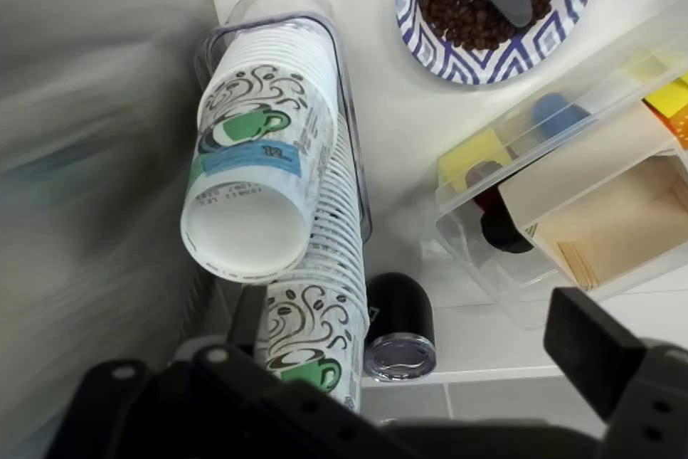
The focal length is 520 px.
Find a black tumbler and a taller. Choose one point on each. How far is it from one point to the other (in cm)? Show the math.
Black tumbler: pixel (400, 315), depth ~ 58.4 cm
Taller: pixel (313, 325), depth ~ 30.3 cm
Difference in the image plane ~ 10.6 cm
Depth difference = 58.4 - 30.3 = 28.1 cm
Total distance = sqrt(difference in the image plane**2 + depth difference**2) = sqrt(10.6**2 + 28.1**2) = 30.0 cm
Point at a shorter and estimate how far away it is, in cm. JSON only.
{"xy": [265, 154], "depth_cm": 24.0}
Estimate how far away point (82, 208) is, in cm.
25.5
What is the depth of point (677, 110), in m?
0.472
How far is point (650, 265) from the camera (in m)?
0.493
